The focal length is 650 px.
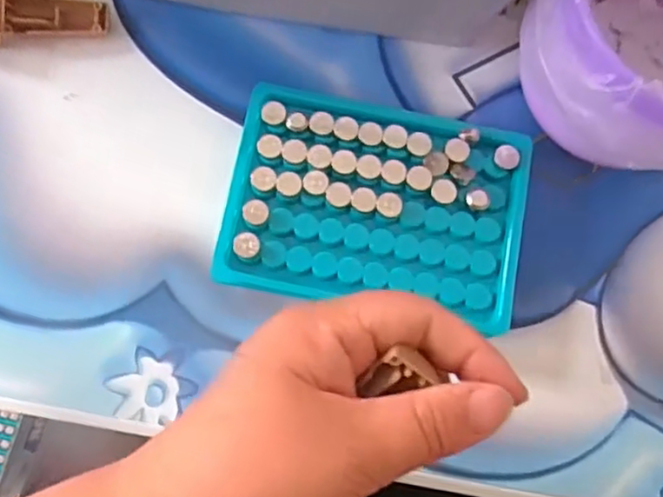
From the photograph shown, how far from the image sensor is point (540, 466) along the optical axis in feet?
0.986

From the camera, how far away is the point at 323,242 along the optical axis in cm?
29.4

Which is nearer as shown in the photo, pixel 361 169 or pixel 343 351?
pixel 343 351

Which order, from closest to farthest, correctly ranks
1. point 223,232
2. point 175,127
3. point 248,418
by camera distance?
point 248,418 → point 223,232 → point 175,127

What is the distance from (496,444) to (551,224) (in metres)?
0.107

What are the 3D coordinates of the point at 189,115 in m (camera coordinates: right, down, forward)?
(-0.070, -0.065, 0.318)

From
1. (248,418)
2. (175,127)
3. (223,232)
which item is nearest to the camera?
(248,418)

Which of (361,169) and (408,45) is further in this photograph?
(408,45)

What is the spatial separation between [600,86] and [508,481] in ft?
0.570

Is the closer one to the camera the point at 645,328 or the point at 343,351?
the point at 343,351

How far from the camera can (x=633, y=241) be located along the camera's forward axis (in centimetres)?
32.6

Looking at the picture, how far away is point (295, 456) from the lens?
0.182 metres

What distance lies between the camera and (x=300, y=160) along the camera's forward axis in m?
0.297

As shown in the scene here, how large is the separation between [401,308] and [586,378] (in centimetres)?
13.9

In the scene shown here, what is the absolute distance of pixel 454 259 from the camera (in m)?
0.299

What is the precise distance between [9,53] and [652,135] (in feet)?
0.959

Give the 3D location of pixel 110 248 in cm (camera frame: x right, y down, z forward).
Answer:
(-10.4, 0.0, 30.3)

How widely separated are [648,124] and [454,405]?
0.133 m

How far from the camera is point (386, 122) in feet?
0.997

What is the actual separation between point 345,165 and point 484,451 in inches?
5.67

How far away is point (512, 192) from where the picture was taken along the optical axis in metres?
0.306

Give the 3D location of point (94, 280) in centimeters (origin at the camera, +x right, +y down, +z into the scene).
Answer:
(-11.1, 1.5, 29.9)

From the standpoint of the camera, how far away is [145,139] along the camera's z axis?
0.315 meters
